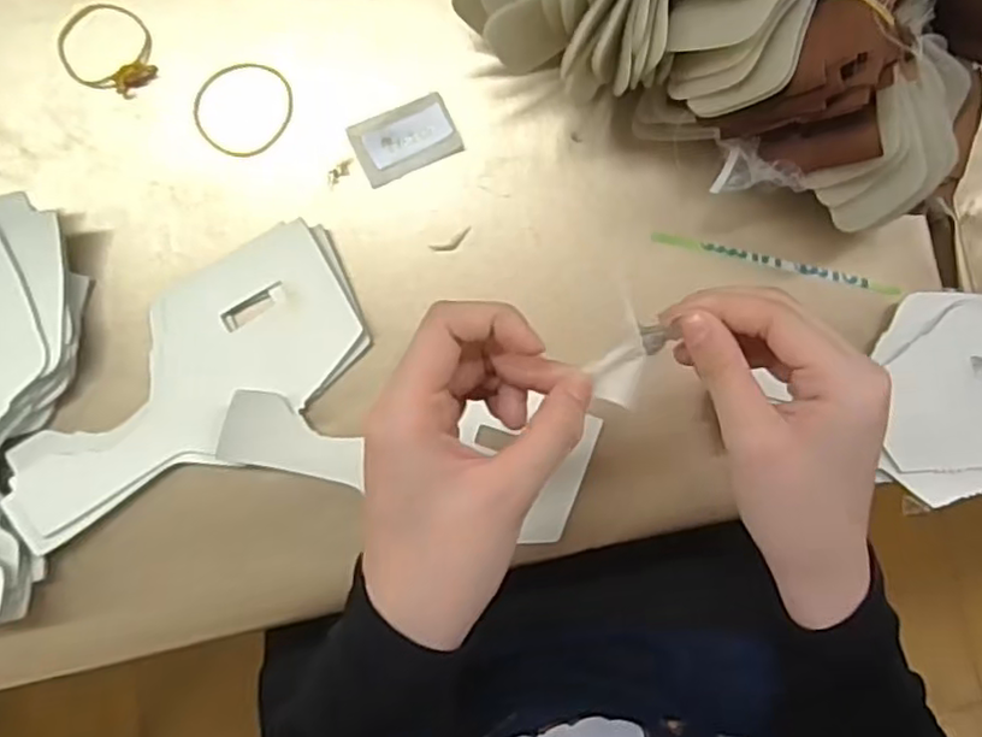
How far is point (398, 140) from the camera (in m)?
0.40
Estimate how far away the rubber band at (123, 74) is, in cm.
39.2
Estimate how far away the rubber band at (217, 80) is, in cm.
39.7
